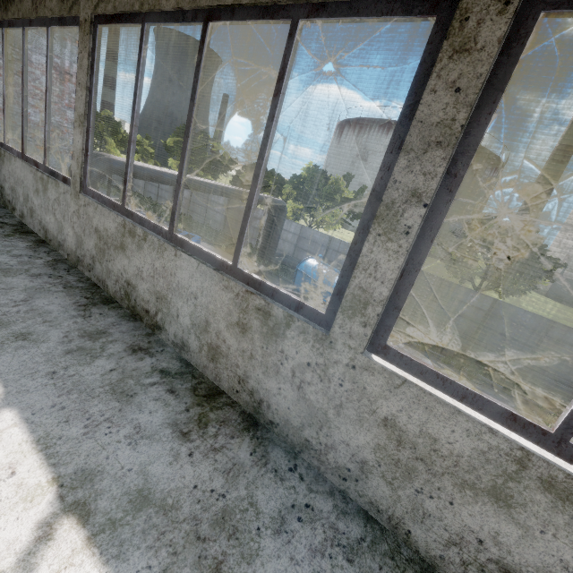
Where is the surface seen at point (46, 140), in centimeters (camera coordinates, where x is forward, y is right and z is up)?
(330, -277, 169)

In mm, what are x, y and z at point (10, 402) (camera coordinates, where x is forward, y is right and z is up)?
(1531, -1476, -620)

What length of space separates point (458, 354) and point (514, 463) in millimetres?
19342

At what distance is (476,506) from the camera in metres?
1.26

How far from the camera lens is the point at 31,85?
914 cm

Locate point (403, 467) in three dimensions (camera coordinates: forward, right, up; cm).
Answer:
(142, 58, -90)

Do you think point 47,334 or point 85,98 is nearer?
point 47,334

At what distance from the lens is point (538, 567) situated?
3.81 feet

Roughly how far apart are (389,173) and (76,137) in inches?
123

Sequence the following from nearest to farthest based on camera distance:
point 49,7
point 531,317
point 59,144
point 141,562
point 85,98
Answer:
point 141,562
point 85,98
point 49,7
point 59,144
point 531,317

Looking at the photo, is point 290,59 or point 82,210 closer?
point 290,59

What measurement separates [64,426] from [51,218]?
2.93 meters

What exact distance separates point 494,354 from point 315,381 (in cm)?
1797

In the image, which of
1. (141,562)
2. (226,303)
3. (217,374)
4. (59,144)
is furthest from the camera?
(59,144)

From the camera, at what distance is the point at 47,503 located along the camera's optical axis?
118 cm

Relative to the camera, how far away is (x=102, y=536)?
1.14 metres

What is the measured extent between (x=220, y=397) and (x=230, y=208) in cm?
2817

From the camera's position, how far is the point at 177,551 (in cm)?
117

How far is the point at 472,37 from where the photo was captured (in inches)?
42.9

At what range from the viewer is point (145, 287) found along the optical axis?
2.48 m

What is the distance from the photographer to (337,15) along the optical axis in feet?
4.52

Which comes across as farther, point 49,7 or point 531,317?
point 531,317

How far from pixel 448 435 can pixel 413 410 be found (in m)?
0.17
